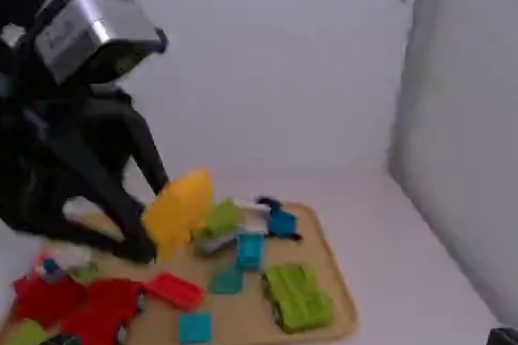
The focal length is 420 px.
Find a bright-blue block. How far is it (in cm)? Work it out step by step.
Pixel: (193, 324)
Edges: (179, 327), (211, 327)
Apparent size = 211 − 179 = 32 px
True size ≈ 3.2 cm
Distance from the camera = focal length × true size ÷ apparent size = 420 × 3.2 ÷ 32 = 42.0 cm
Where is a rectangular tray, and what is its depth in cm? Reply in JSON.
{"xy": [243, 315], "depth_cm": 46.8}
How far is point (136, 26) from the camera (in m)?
0.196
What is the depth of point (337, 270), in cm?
53.2
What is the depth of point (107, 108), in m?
0.243
